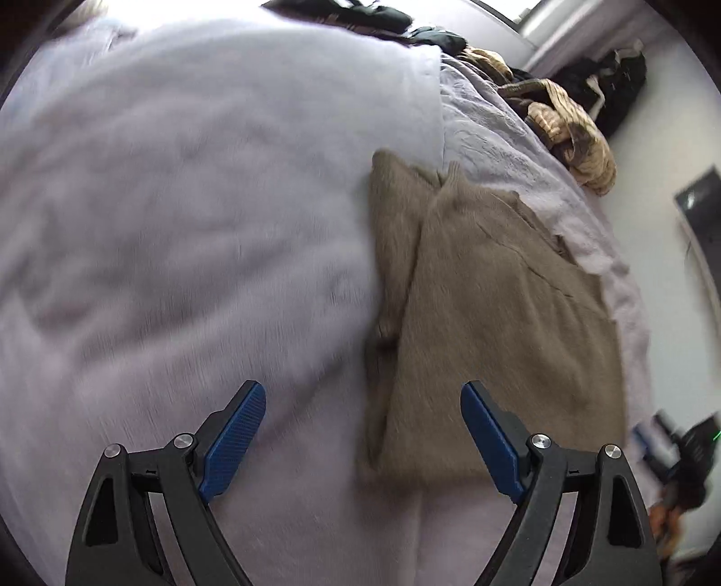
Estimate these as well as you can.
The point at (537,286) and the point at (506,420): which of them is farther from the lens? Measured from the camera, the farther of the point at (537,286) and the point at (506,420) is the point at (537,286).
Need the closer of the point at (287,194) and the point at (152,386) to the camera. Between the point at (287,194) and the point at (152,386), the one closer to the camera is the point at (152,386).
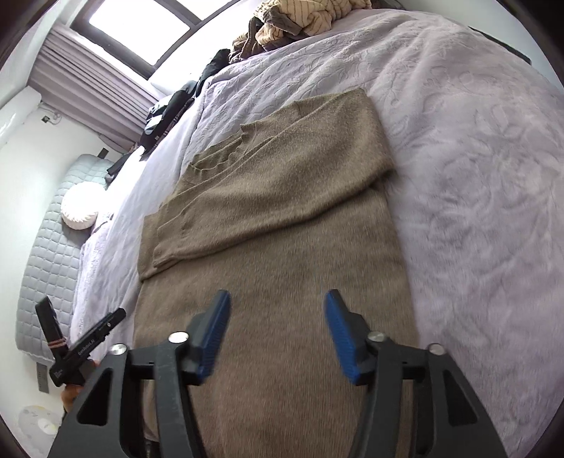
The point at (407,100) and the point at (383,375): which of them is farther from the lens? Measured from the camera, the farther of the point at (407,100) and the point at (383,375) is the point at (407,100).
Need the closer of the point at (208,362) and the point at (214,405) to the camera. Between the point at (208,362) and the point at (214,405), the one closer to the camera is the point at (208,362).
